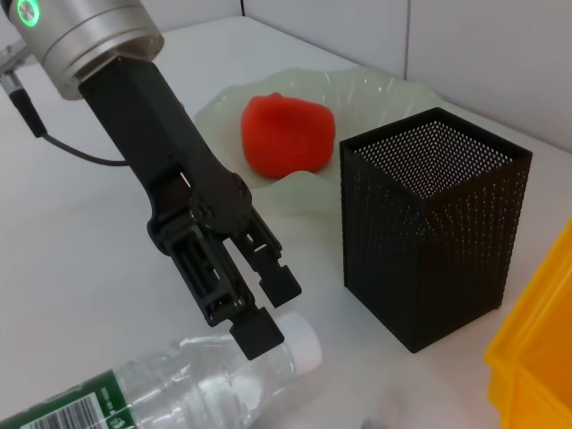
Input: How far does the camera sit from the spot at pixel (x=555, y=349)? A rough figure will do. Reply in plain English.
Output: Close to 0.24 m.
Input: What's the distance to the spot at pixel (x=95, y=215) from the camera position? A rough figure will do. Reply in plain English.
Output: That's 0.46 m.
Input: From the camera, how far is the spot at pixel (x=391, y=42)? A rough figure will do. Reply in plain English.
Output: About 0.64 m.
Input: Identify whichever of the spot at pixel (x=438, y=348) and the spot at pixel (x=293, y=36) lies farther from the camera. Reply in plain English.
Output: The spot at pixel (x=293, y=36) is further away.
